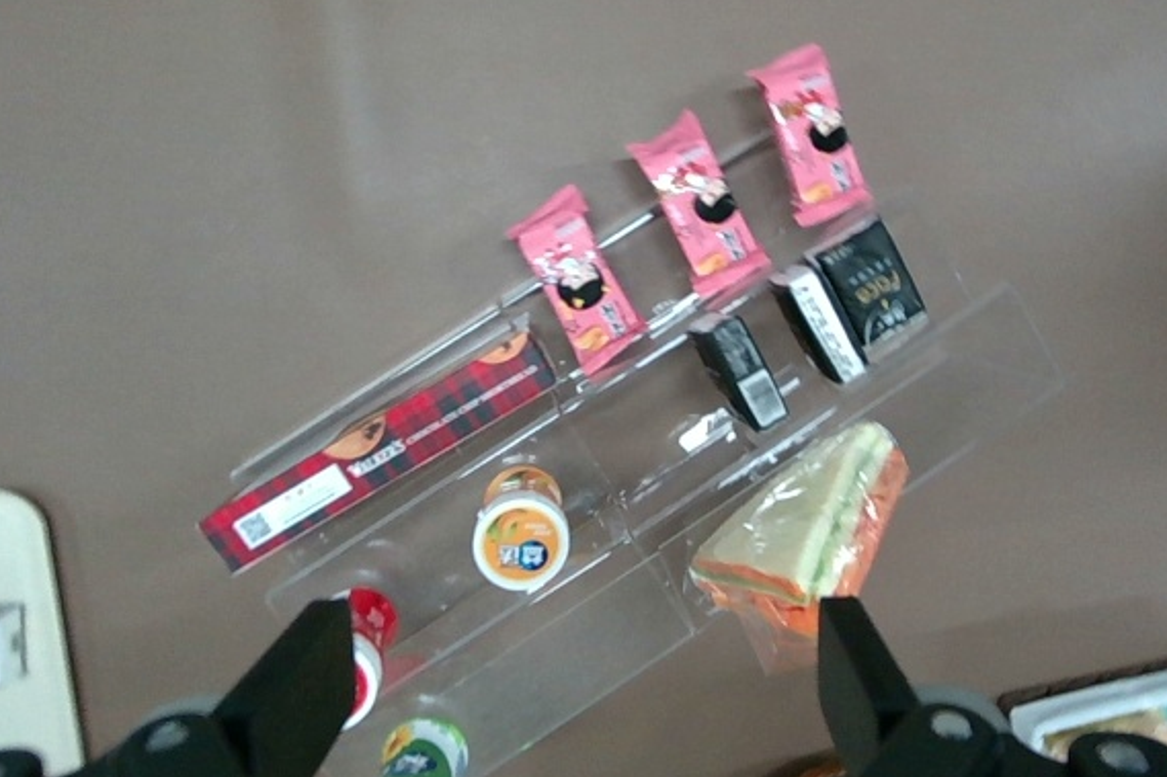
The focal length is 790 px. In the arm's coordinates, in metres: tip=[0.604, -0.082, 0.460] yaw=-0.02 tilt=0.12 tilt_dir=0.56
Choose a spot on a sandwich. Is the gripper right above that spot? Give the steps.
Sandwich: pixel (809, 538)
Where the gripper would land: (573, 368)
Gap right in the image ~ 0.115 m
Gap up in the image ~ -0.069 m
Image right, in the arm's axes = (cos(yaw), sin(yaw)) = (cos(-0.02), sin(-0.02)) = (1.000, -0.020)
Image up, in the arm's axes = (-sin(yaw), cos(yaw)) = (0.020, 1.000)
Move = gap right * image right + gap up * image up = 0.115 * (1.000, -0.020) + (-0.069) * (0.020, 1.000) = (0.114, -0.071) m
New position = tip + move = (0.604, -0.082) + (0.114, -0.071) = (0.718, -0.153) m
Length of the move = sqrt(0.114**2 + (-0.071)**2) = 0.134 m
Lined up (within 0.02 m)? 0.134 >= 0.02, so no
